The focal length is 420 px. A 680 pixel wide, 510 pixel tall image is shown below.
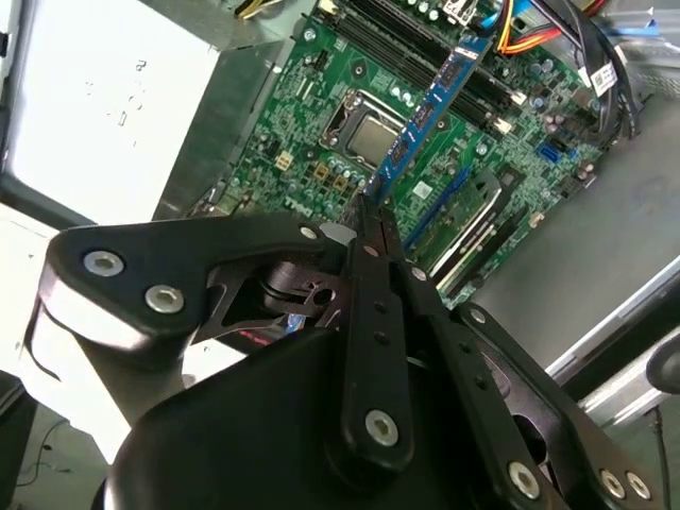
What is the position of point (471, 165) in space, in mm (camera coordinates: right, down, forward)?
(107, -70, 340)

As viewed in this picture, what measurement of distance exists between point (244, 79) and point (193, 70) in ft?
0.246

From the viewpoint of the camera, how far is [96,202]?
0.222m

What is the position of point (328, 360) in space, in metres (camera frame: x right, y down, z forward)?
(-0.002, 0.022, 0.083)

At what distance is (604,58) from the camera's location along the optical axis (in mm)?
238

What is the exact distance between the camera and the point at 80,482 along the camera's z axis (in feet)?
6.005

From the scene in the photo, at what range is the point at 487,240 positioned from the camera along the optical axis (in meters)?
0.361

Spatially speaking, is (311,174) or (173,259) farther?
(311,174)

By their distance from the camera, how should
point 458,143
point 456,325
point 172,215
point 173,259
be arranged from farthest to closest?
1. point 458,143
2. point 172,215
3. point 456,325
4. point 173,259

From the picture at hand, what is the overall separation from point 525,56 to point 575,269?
15.6 cm

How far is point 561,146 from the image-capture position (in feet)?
1.043

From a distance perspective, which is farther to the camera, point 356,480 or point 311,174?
point 311,174

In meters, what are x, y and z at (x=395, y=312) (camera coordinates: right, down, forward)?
(0.013, 0.014, 0.098)

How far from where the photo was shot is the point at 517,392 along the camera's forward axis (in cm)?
10.6

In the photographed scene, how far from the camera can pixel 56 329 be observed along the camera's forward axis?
73 millimetres

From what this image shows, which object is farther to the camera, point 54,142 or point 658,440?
point 658,440

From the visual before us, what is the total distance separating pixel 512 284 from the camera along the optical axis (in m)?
0.356

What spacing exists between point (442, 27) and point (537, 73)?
3.02 inches

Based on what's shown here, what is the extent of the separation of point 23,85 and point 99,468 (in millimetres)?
2078

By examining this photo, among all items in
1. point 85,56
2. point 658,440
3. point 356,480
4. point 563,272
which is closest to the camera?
point 356,480

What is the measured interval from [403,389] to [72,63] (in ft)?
0.678

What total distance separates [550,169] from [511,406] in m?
0.282

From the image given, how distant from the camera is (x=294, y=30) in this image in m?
0.313
